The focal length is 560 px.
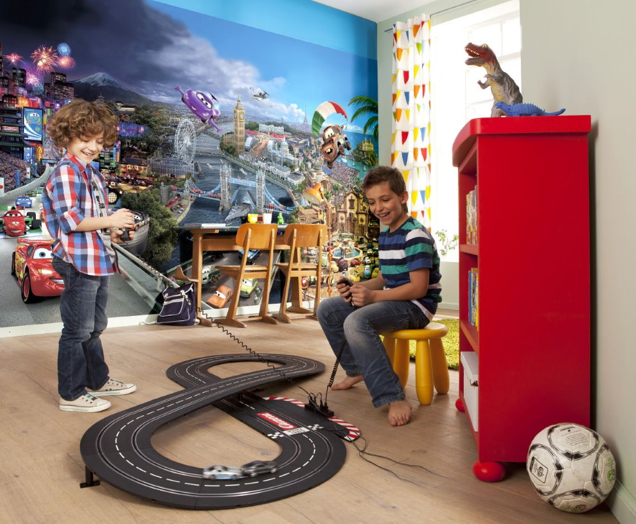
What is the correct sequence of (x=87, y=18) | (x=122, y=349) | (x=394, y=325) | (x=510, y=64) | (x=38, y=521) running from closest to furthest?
(x=38, y=521), (x=394, y=325), (x=122, y=349), (x=87, y=18), (x=510, y=64)

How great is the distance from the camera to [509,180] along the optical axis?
1.39 metres

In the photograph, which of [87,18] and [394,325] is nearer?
[394,325]

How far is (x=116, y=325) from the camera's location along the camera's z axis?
4.08 meters

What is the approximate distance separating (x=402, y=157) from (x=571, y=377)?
400 centimetres

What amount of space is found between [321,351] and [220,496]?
1.81 meters

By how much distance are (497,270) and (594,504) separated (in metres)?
0.56

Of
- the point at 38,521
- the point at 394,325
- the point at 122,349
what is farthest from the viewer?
the point at 122,349

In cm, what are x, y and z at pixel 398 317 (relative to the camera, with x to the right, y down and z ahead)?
(29, 20, 197)

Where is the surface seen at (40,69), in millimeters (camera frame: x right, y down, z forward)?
(-1898, -1318, 3814)

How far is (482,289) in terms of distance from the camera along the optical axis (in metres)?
1.40

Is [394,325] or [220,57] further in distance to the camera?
[220,57]

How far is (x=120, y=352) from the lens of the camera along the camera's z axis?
309cm

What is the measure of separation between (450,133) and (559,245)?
4.14 metres

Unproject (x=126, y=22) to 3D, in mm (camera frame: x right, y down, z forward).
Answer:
(-1413, -1774, 4117)

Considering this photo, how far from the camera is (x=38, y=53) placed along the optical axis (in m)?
3.79

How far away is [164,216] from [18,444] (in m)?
2.80

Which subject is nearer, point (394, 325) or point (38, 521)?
point (38, 521)

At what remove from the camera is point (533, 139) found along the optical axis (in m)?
1.38

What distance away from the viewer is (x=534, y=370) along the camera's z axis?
4.54ft

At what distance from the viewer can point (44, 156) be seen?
153 inches

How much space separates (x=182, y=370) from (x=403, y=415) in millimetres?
1165

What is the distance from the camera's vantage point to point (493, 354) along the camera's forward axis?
4.57 ft
